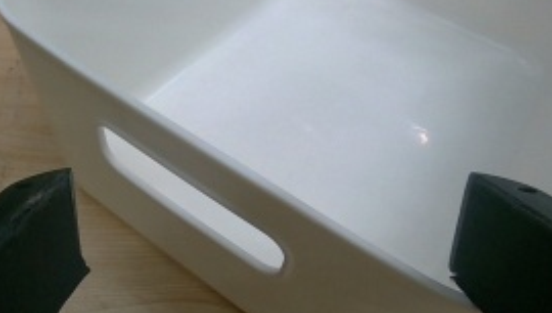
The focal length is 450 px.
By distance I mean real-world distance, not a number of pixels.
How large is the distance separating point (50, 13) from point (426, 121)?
0.20m

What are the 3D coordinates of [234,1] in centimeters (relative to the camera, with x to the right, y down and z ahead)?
(-2.7, -9.5, 27.7)

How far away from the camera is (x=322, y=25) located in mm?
309

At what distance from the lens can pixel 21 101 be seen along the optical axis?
9.20 inches

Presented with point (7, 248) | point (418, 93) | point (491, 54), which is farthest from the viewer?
point (491, 54)

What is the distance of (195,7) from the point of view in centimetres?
24.9

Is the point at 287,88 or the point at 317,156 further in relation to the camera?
the point at 287,88

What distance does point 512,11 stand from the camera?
0.31 meters

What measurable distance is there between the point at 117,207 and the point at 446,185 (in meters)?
0.16

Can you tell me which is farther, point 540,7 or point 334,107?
point 540,7

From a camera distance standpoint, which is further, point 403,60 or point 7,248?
point 403,60

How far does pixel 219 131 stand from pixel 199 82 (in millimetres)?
37

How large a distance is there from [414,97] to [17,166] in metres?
0.23

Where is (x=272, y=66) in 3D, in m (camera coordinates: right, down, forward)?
(-0.003, -0.054, 0.273)

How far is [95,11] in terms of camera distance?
0.632ft

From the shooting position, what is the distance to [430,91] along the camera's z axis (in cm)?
28.4

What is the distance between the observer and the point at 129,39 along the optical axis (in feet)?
0.71

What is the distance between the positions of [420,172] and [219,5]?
5.87 inches

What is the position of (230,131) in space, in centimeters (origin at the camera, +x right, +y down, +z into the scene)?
(-2.5, -1.3, 23.5)

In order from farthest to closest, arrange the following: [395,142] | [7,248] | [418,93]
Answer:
[418,93] → [395,142] → [7,248]

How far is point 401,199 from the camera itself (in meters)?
0.23

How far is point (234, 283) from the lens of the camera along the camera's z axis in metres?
0.16

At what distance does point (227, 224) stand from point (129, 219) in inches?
1.78
